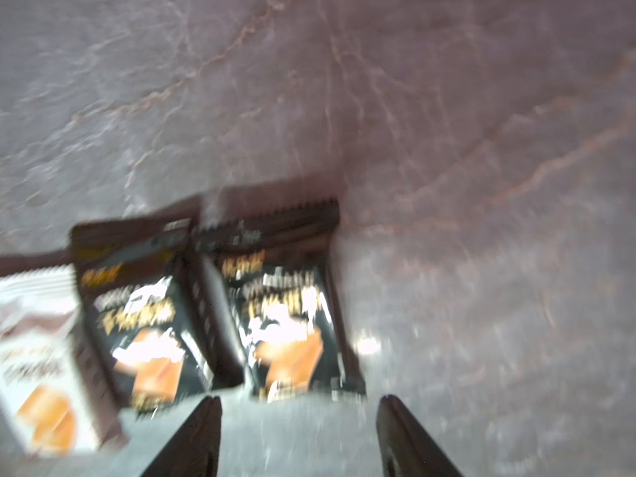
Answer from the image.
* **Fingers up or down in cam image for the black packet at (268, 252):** up
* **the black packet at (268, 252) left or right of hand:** left
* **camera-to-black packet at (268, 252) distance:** 4.4in
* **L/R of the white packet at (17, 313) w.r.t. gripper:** left
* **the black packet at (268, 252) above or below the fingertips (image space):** above
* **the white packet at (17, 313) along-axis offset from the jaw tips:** 1.4in
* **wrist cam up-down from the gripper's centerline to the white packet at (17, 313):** 0.4in up
